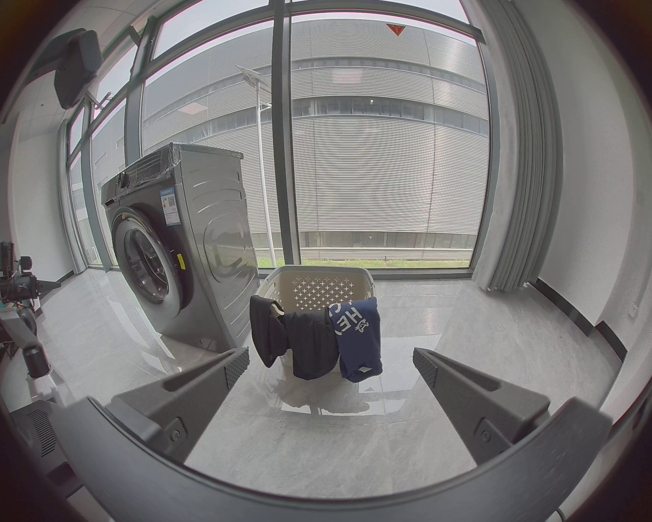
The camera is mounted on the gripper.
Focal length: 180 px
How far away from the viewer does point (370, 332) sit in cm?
44.9 cm.

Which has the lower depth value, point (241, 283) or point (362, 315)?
Point (362, 315).

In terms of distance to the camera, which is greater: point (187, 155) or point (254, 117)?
Point (254, 117).

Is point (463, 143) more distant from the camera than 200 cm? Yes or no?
No.

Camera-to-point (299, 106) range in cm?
88.4 cm.

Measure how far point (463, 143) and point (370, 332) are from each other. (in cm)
137.2 cm.

